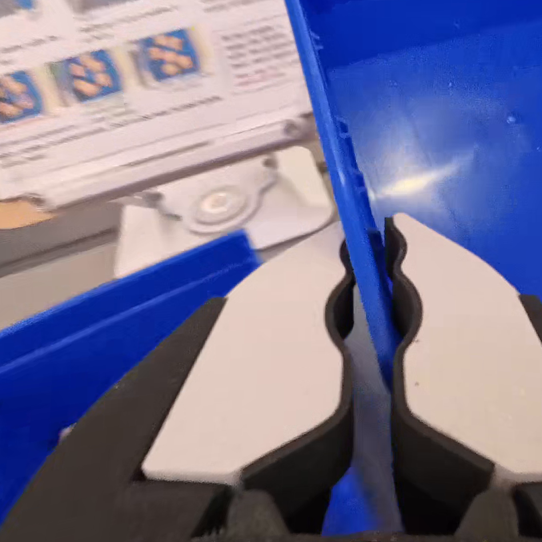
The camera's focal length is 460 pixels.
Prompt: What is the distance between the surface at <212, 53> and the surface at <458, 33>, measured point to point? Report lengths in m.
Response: 0.186 m

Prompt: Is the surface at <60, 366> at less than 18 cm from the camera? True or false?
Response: false

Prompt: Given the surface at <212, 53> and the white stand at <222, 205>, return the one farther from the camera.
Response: the white stand at <222, 205>

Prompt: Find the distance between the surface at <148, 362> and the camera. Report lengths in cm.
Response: 8.7 cm

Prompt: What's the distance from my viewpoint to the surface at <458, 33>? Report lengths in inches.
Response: 10.2 in

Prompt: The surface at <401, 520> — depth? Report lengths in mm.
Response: 269 mm

